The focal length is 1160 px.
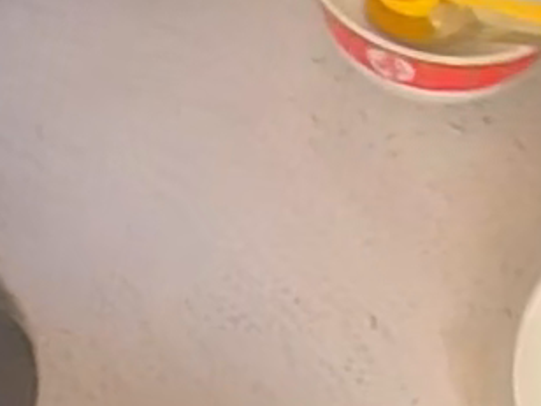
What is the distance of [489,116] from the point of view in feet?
1.649

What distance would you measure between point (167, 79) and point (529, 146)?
0.531ft

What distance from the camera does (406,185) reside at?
48.7 centimetres

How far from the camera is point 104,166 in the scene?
0.495 meters

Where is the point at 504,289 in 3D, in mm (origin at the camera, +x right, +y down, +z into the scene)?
(94, 34, 458)

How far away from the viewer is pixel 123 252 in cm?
47.1

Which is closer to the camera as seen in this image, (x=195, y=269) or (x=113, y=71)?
(x=195, y=269)

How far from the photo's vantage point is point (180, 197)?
0.487 metres

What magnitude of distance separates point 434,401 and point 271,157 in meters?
0.131

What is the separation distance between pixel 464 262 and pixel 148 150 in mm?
142

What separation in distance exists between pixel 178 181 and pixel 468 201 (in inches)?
4.81

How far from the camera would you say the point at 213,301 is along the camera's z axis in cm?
45.6

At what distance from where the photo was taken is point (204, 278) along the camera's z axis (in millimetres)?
463

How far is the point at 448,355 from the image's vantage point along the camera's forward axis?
1.449 feet

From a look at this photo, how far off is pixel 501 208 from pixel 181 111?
145 mm

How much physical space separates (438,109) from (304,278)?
0.099m

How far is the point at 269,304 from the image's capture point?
1.495 feet

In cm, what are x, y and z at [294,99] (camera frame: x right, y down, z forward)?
(1.1, -4.5, 51.4)

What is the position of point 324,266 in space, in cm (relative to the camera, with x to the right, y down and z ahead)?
(2.2, 2.6, 46.6)
